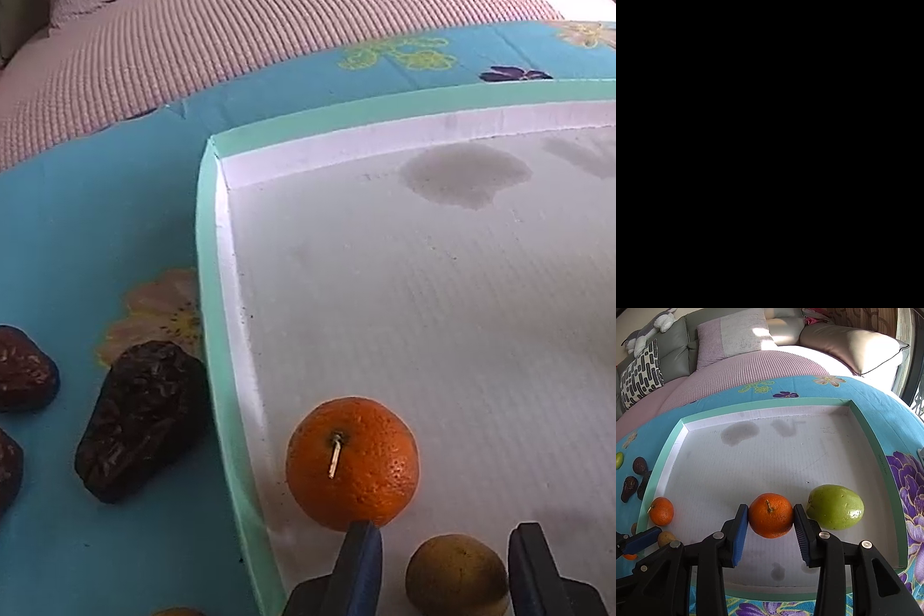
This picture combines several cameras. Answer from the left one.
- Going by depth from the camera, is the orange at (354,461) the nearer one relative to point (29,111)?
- yes
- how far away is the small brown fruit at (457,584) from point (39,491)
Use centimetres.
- 15.0 centimetres
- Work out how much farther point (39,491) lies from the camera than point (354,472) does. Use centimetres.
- 4.7 centimetres
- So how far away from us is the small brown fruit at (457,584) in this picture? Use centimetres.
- 10.5 centimetres
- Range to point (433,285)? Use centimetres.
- 19.6 centimetres
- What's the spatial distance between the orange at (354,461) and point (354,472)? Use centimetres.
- 0.3 centimetres
